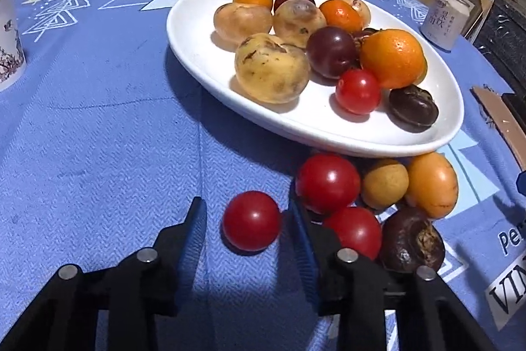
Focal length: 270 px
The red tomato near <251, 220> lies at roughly 0.11 meters from the camera.
